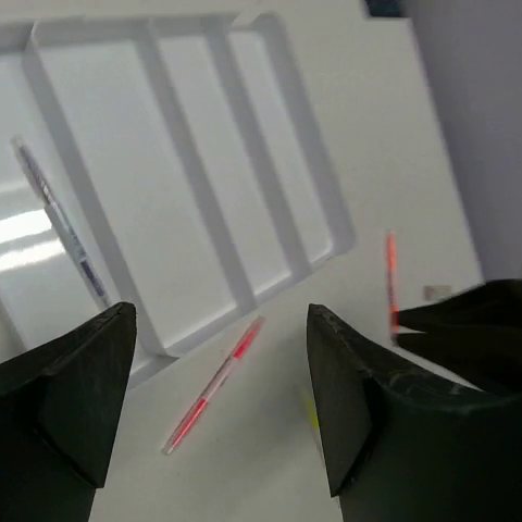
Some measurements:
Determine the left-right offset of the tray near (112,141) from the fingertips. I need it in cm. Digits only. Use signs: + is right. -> -10
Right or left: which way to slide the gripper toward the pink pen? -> left
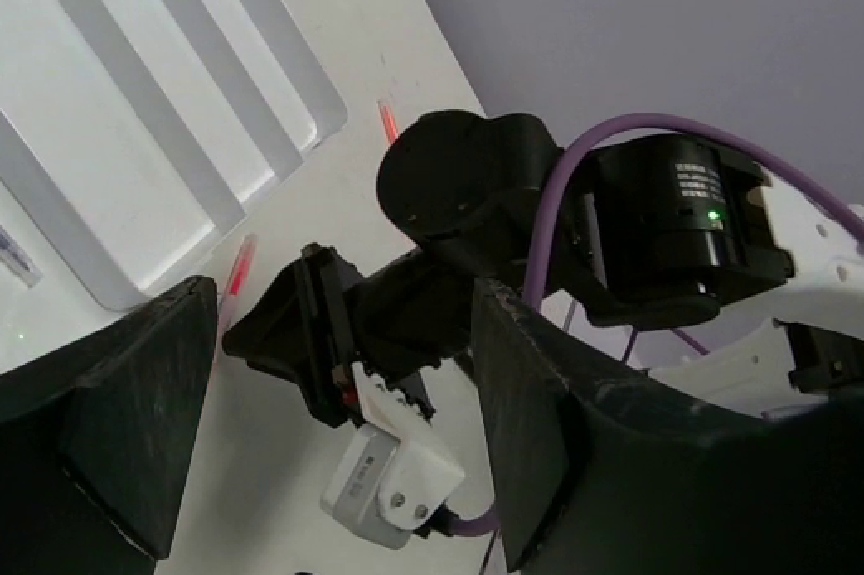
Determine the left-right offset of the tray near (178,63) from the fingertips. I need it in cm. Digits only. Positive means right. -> -13
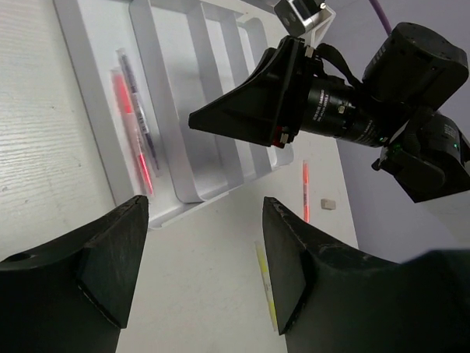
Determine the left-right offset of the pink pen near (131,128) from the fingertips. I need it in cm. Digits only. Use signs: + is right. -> -9
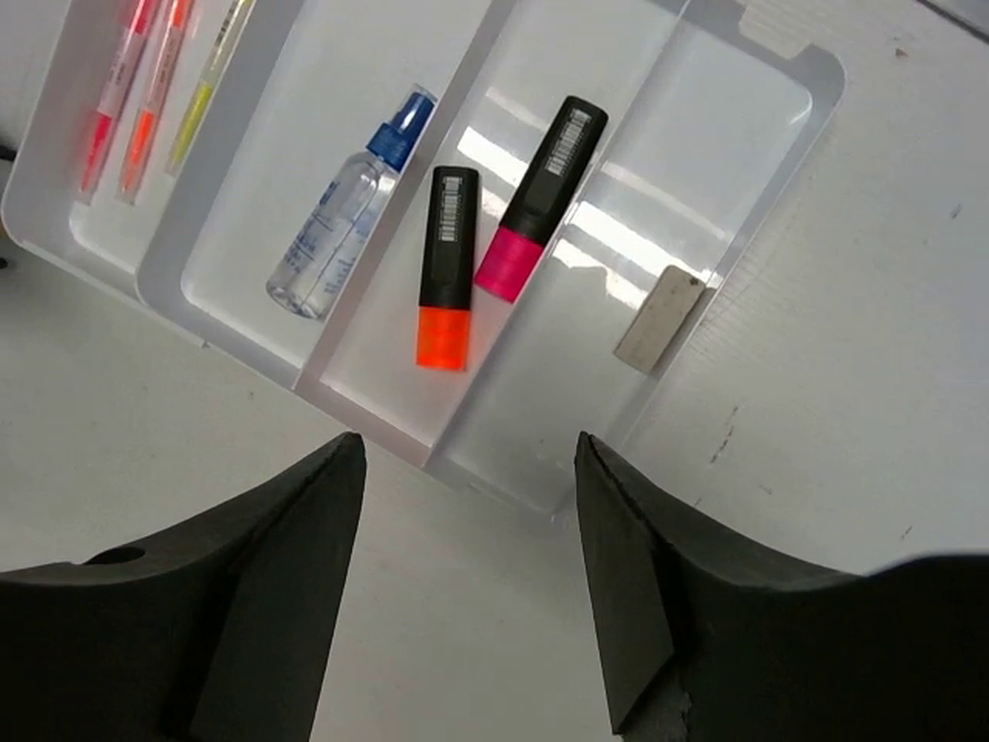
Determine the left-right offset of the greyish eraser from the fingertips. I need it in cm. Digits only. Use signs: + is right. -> +9
